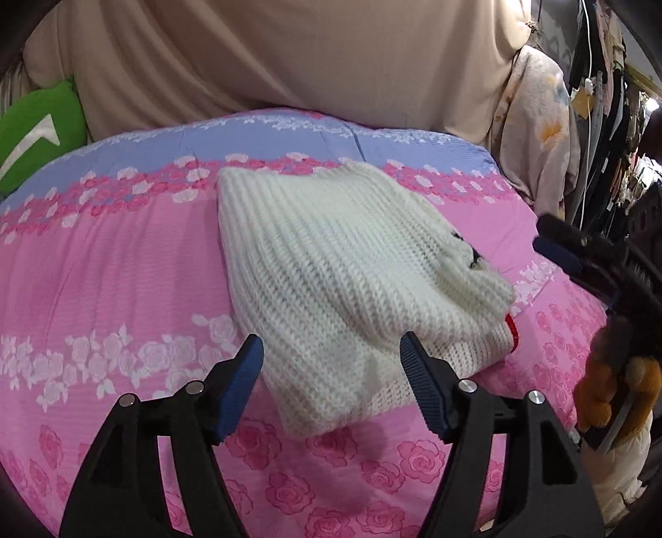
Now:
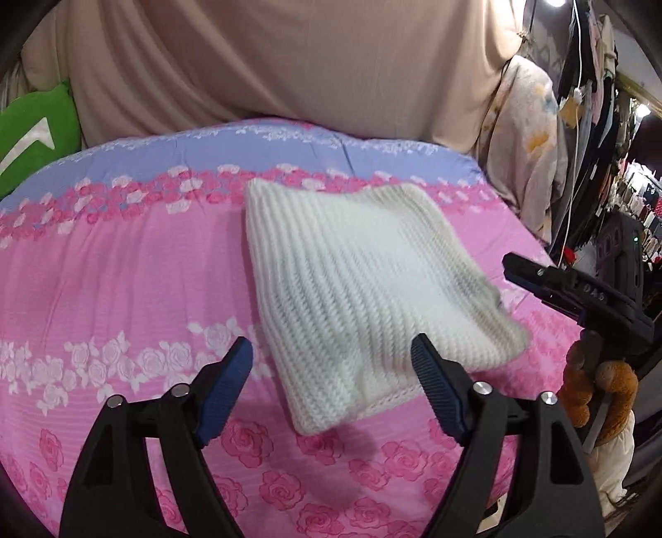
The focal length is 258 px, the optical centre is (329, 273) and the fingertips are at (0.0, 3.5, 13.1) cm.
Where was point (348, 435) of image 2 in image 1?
[361, 435]
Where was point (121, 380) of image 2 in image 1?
[121, 374]
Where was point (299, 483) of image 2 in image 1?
[308, 486]
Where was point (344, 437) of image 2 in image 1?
[357, 437]
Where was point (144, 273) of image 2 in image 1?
[148, 264]
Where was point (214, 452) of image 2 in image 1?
[220, 453]
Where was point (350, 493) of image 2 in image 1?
[361, 496]
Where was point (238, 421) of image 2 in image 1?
[244, 420]
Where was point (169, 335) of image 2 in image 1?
[172, 327]
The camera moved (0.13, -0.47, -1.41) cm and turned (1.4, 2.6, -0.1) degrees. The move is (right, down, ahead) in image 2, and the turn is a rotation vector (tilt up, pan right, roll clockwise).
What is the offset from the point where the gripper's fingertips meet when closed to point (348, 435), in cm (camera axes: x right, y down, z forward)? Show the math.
Same point in image 1: (361, 435)
Lens distortion: too large to triangulate
Estimated depth ≈ 17.7 cm
Right of the camera ≈ 1.5 cm
Down from the camera ≈ 13.0 cm
Offset = (right, down, depth) - fingertips = (1.5, 13.0, 17.7) - (0.0, 3.5, 13.1) = (1.5, 9.5, 4.6) cm
Between the fingers? no
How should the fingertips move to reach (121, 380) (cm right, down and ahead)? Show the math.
Same point in image 1: (121, 374)
Lens distortion: too large to triangulate
Estimated depth ≈ 15.0 cm
Right of the camera ≈ -17.6 cm
Down from the camera ≈ 9.0 cm
Offset = (right, down, depth) - fingertips = (-17.6, 9.0, 15.0) - (0.0, 3.5, 13.1) = (-17.6, 5.5, 1.9) cm
Between the fingers? no
